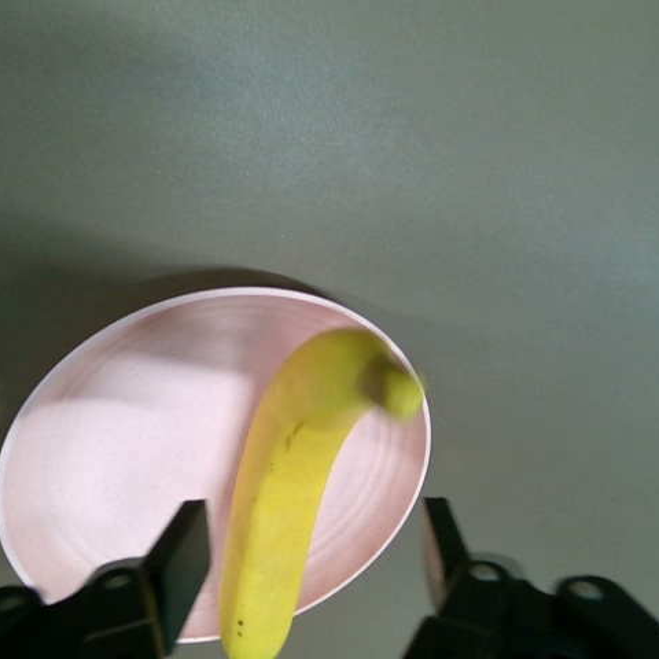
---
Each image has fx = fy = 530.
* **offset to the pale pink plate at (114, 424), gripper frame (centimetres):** 9 to the left, 1 up, 6 forward
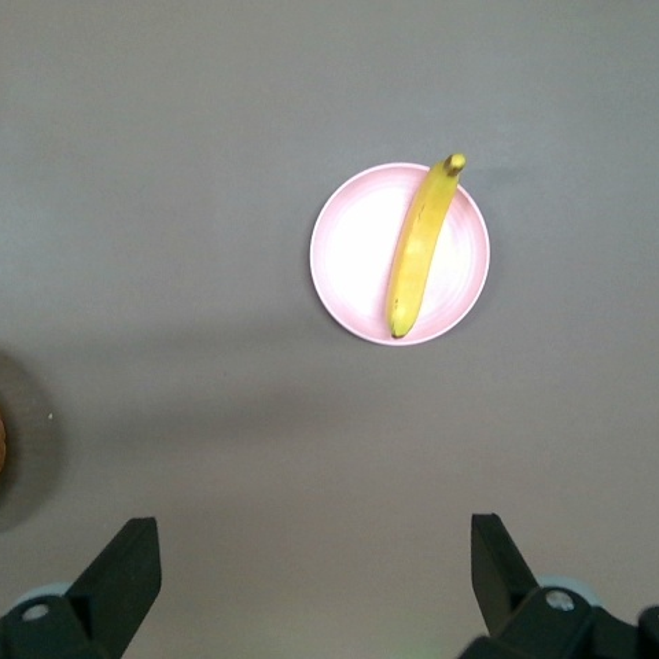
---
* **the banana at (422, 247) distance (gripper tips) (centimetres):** 43
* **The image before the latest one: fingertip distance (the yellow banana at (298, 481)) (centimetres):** 6
